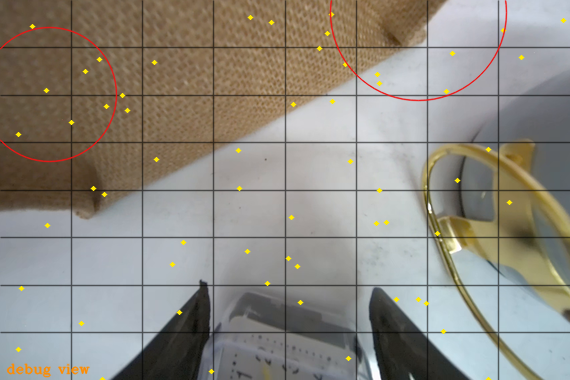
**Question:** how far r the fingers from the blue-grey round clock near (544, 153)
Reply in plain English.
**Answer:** 98 millimetres, roughly.

